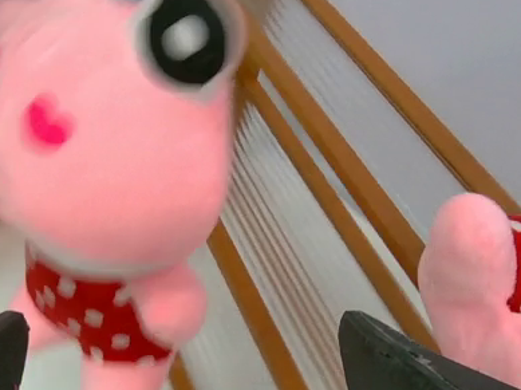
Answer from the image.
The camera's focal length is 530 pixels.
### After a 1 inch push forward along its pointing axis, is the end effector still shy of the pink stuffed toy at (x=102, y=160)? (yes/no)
yes

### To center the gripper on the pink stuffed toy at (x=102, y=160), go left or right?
left

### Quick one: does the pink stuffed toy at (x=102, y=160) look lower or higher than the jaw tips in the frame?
higher

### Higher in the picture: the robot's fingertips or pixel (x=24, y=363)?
the robot's fingertips

